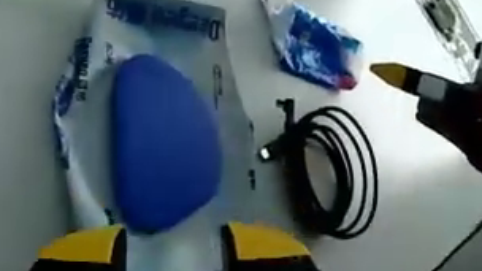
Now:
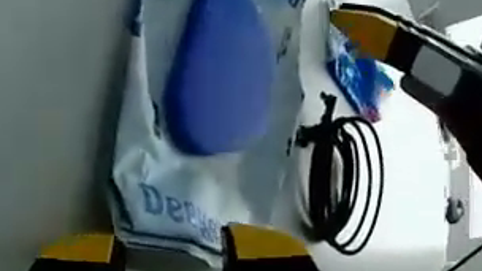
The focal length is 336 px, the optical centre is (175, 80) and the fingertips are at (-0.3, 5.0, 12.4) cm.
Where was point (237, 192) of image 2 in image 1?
[211, 241]
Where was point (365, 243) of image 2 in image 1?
[371, 216]
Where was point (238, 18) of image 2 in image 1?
[160, 88]
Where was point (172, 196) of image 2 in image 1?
out of view
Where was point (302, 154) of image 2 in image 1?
[273, 170]
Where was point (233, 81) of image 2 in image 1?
[173, 152]
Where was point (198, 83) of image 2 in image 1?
[142, 172]
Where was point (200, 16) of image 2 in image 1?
[123, 110]
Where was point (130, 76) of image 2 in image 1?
[76, 205]
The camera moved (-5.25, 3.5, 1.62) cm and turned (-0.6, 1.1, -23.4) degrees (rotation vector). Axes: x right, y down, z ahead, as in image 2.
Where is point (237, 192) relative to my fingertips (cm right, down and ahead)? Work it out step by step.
Same point in image 1: (211, 241)
Lens distortion: noticeable, but triangulation still works here
Without the rotation = (211, 241) rotated by (0.6, -1.1, 23.4) degrees = (139, 237)
Shift in x = 139 - 237 = -98 px
Pixels from centre = 139 - 175 = -36 px
Depth = (focal length · move right - pixels from centre · move ahead) / shift = (336 · (-5.25) - (-36) · 1.62) / (-98) = (-1764 - (-58.32)) / (-98) = -1705.68 / (-98) = 17.4 cm
Right of the camera ≈ 3.3 cm
Down from the camera ≈ 6.1 cm
From the fingertips = (right, down, depth) - fingertips = (3.3, 6.1, 17.4) - (-0.3, 5.0, 12.4) = (3.6, 1.1, 5.0) cm
If I closed now, would that point be between the fingertips? no
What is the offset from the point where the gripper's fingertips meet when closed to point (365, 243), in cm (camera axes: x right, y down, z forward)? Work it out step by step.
Same point in image 1: (371, 216)
Lens distortion: too large to triangulate
Estimated depth ≈ 22.0 cm
Right of the camera ≈ 15.6 cm
Down from the camera ≈ 13.4 cm
From the fingertips = (right, down, depth) - fingertips = (15.6, 13.4, 22.0) - (-0.3, 5.0, 12.4) = (15.9, 8.4, 9.6) cm
If I closed now, would that point be between the fingertips? no
